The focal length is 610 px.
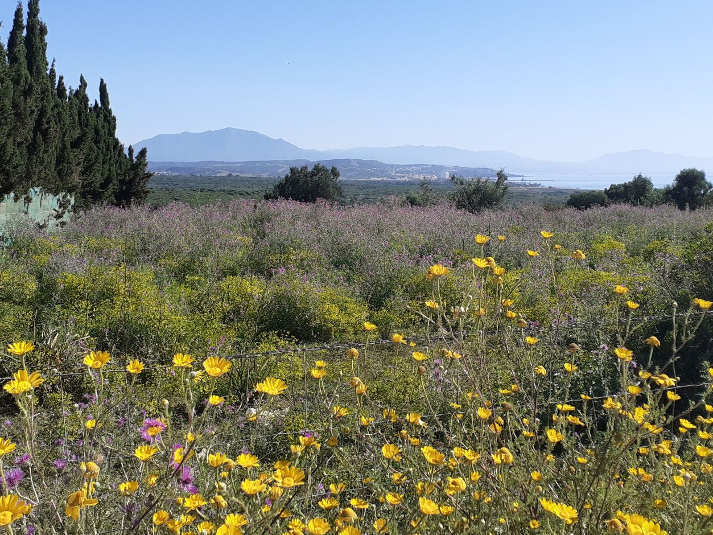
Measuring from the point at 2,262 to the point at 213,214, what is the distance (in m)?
4.64

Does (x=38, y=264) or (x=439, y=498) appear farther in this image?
(x=38, y=264)

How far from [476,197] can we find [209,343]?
14803 mm

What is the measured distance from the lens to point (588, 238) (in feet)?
36.8

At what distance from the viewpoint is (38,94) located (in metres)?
16.4

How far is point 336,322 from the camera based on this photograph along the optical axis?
21.8 ft

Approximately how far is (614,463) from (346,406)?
2208 mm

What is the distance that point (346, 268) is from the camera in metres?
9.36

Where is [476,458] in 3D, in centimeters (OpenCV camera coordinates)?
(36, 56, 183)

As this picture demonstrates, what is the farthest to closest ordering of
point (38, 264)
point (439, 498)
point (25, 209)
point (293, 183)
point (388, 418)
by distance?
1. point (293, 183)
2. point (25, 209)
3. point (38, 264)
4. point (388, 418)
5. point (439, 498)

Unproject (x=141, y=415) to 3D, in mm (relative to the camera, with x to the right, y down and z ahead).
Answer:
(-1480, 1015, 4315)

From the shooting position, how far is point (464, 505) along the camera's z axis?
194cm

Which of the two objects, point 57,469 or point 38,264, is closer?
point 57,469

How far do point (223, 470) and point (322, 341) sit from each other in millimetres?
4807

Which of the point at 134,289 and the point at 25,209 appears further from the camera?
the point at 25,209

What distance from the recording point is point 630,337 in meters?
5.54

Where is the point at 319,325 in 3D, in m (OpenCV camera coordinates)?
(-0.40, 0.64, 6.79)

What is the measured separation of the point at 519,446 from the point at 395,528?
558 millimetres

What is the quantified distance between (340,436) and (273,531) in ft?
6.60

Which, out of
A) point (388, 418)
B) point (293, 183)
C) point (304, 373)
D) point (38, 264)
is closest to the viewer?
point (388, 418)

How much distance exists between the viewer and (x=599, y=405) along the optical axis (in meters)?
4.56

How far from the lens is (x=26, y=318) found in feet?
20.3

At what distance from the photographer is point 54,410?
14.5ft
